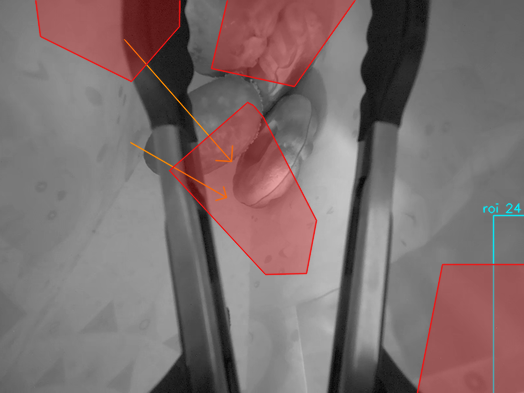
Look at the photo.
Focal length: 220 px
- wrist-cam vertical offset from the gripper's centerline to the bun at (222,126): Up 0.055 meters.
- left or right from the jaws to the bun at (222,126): Left.
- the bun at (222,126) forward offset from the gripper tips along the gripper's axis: 0.096 meters.
